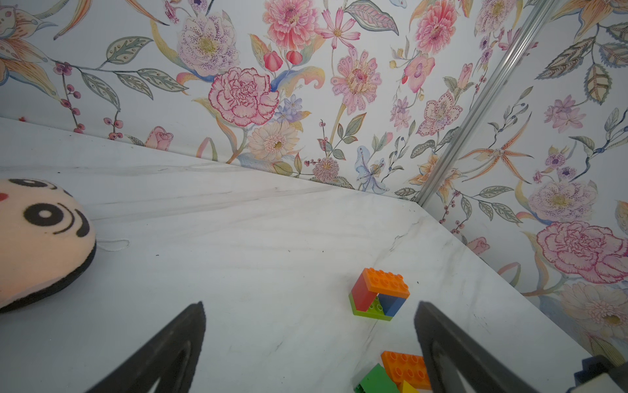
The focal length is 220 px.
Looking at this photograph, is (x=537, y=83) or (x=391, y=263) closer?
(x=391, y=263)

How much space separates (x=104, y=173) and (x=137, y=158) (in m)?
0.07

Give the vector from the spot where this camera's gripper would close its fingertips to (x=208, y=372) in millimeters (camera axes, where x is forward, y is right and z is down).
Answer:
(108, -95, 106)

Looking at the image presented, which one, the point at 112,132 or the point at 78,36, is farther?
the point at 112,132

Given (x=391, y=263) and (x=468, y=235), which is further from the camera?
(x=468, y=235)

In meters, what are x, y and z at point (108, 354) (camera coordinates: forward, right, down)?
(0.189, -0.174, 0.131)

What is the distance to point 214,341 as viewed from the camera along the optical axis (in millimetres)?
226

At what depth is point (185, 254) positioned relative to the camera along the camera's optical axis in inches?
11.72

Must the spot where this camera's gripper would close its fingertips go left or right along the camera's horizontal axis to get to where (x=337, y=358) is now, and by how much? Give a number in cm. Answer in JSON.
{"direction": "right", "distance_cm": 3.1}

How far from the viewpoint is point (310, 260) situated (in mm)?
378

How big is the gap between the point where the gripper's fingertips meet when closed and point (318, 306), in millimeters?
235

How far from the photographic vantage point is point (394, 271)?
44.0 cm

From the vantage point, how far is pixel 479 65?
71.1 cm

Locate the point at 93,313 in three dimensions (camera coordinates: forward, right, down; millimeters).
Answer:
(208, -206, 108)

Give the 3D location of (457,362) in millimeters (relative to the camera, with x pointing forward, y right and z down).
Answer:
(71, 47, 51)

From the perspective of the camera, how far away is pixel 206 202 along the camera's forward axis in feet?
1.33

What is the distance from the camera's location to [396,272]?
441mm

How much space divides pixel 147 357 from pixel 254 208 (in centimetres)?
38.5

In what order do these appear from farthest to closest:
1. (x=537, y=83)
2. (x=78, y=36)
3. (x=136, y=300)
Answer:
(x=537, y=83) → (x=78, y=36) → (x=136, y=300)

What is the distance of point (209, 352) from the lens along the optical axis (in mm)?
217

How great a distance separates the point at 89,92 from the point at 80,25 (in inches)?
4.26

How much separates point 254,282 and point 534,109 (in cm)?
89.4

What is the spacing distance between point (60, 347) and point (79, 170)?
282 mm

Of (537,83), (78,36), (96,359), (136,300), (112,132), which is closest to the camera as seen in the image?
(96,359)

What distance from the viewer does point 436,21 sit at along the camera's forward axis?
596mm

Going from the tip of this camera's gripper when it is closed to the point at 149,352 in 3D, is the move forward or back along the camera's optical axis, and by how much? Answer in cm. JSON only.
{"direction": "back", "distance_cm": 2.9}

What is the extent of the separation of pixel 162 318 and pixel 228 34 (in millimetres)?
492
